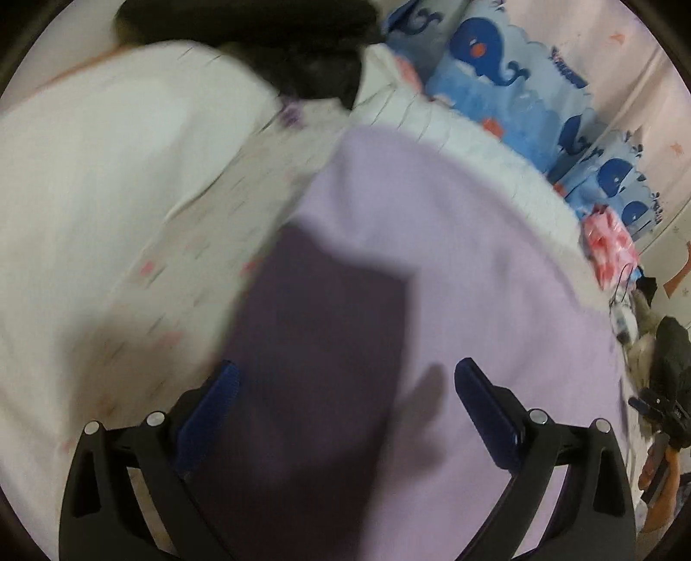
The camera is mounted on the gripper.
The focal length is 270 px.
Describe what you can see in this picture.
A crumpled light purple cloth lies in front of your black gripper fingers on a floral-patterned sheet, with a white pillow-like item to the left, dark fabric behind, and a blue cloth with whale prints in the background.

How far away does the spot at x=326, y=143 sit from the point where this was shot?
Somewhere near 34.3 cm.

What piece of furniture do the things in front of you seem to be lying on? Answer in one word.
Bed

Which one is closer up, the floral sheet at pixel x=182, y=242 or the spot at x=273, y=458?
It looks like the spot at x=273, y=458 is nearer.

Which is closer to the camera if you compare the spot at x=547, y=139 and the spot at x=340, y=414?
The spot at x=340, y=414, I think.

